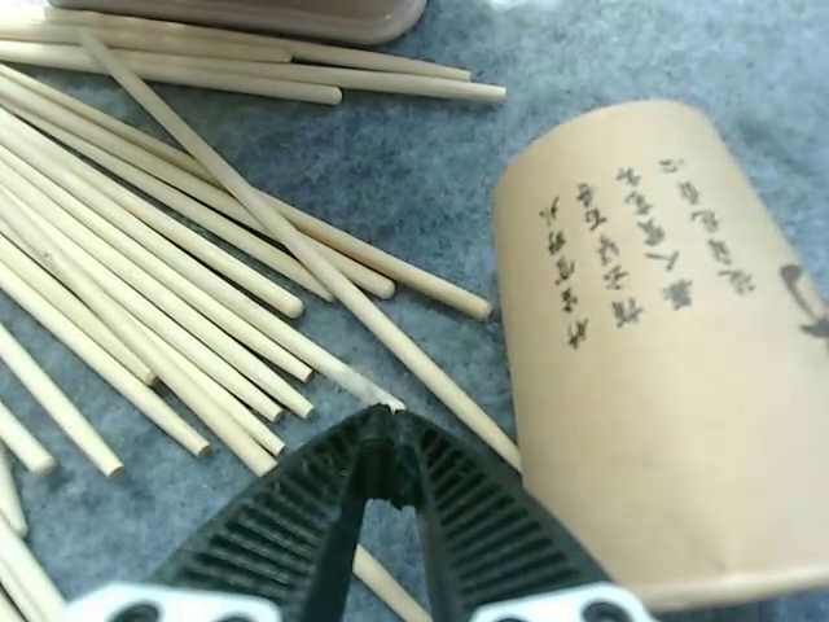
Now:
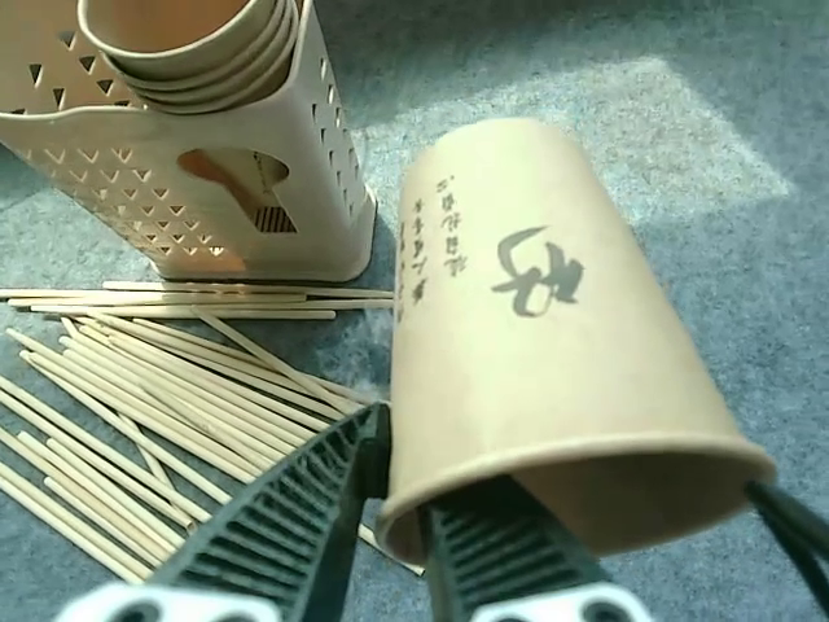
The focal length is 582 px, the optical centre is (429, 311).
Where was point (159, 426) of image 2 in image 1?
out of view
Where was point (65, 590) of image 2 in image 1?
out of view
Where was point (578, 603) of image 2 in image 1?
on the gripper
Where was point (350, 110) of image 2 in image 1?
out of view
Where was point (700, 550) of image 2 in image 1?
out of view
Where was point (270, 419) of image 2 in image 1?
[177, 264]
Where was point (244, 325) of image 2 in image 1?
[172, 94]
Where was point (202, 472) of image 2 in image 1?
[34, 349]
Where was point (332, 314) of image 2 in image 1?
[336, 95]
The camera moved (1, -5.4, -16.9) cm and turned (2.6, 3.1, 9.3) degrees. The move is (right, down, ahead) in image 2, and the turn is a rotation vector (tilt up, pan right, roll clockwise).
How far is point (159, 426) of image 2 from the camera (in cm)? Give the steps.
Same point in image 1: out of view, so can't triangulate
Estimated depth ≈ 33.1 cm
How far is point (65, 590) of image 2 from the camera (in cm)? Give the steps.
Same point in image 1: out of view, so can't triangulate
Estimated depth ≈ 31.1 cm
